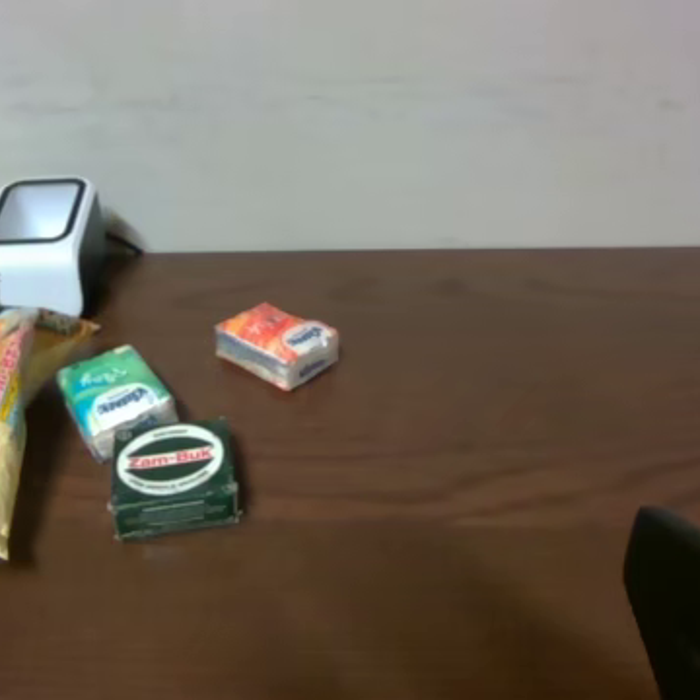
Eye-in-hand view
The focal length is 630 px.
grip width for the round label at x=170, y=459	54 millimeters.
